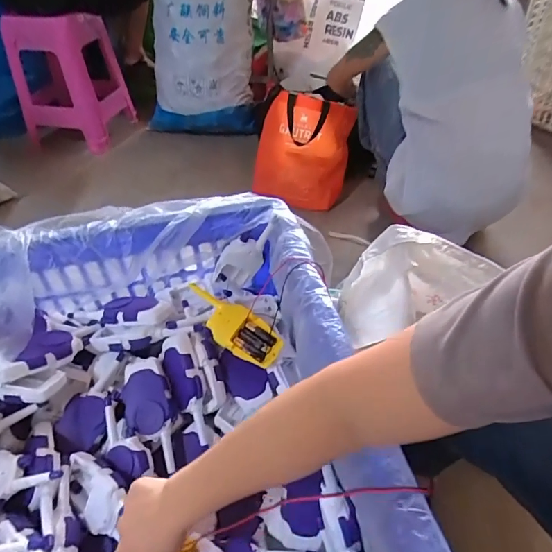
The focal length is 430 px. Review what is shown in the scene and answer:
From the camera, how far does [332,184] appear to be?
1326 mm

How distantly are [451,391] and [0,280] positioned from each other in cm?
62.9

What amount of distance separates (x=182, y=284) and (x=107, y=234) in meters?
0.153

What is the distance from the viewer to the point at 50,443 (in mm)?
551

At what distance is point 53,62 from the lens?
1.635 metres

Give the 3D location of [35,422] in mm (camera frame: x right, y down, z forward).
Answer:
(-335, 204, 593)

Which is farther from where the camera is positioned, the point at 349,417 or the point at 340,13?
the point at 340,13

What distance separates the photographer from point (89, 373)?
0.632m

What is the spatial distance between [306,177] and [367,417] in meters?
1.024

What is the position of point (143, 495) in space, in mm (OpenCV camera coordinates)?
(-137, 227, 440)

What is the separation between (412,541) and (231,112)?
1581 millimetres

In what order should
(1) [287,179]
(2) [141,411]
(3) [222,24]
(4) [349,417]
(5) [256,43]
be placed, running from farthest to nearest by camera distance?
(5) [256,43] → (3) [222,24] → (1) [287,179] → (2) [141,411] → (4) [349,417]

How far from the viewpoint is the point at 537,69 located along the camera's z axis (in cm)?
173.8

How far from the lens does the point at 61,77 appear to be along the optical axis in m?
1.674

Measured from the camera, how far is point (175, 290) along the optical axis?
2.297 ft

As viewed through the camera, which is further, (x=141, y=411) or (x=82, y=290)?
(x=82, y=290)

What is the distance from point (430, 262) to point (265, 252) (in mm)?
285

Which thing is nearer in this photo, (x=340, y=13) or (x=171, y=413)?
(x=171, y=413)

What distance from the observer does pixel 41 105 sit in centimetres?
169.4

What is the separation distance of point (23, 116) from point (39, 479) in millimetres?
1683

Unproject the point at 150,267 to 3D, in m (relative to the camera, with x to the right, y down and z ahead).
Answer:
(-0.198, -0.014, 0.673)

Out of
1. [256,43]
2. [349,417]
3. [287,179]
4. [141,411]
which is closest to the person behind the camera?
[349,417]

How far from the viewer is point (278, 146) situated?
125.3 centimetres
